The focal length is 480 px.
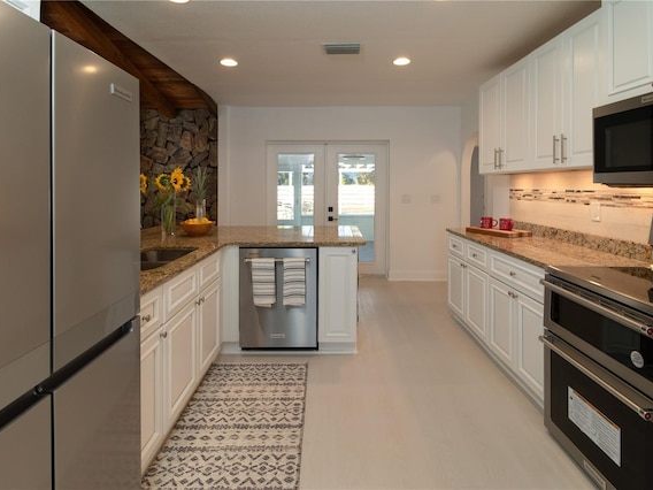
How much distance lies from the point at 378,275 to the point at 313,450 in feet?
15.8

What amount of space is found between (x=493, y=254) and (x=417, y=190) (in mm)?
3545

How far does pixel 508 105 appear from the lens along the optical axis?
12.0 feet

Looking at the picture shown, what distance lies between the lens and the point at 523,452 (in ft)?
7.20

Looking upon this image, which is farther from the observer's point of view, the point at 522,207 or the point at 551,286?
the point at 522,207

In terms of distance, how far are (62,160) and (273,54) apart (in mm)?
3239

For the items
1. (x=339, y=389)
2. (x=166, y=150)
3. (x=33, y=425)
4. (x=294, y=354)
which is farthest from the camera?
(x=166, y=150)

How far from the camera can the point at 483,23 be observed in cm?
321

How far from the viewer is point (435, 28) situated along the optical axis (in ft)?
10.9

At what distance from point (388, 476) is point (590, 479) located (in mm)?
844

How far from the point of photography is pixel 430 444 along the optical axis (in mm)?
2280

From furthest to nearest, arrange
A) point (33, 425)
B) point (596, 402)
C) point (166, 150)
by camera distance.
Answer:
point (166, 150) > point (596, 402) > point (33, 425)

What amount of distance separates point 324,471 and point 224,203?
5.02 meters

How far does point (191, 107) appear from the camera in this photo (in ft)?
20.9

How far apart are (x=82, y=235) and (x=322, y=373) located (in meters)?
2.30

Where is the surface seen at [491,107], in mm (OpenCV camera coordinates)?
(1395, -1161, 3993)

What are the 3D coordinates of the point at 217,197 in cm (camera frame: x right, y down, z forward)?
(-149, -66, 661)

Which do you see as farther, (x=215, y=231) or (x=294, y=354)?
(x=215, y=231)

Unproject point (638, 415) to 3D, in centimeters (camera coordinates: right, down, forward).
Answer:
(106, 58, 159)

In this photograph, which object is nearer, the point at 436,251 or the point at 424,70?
the point at 424,70

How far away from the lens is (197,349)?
2805 millimetres

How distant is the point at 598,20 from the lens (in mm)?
2508

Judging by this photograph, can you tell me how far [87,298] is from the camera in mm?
1232
